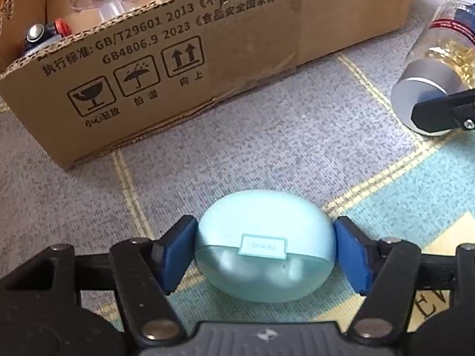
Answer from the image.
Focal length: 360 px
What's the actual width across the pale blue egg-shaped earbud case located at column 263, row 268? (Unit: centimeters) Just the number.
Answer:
5.3
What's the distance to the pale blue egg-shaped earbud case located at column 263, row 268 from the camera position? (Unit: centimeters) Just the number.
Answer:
12.6
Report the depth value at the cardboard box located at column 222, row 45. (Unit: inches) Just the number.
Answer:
6.9
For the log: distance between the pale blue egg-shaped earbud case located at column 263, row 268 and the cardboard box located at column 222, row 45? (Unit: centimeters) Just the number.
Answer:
10.8
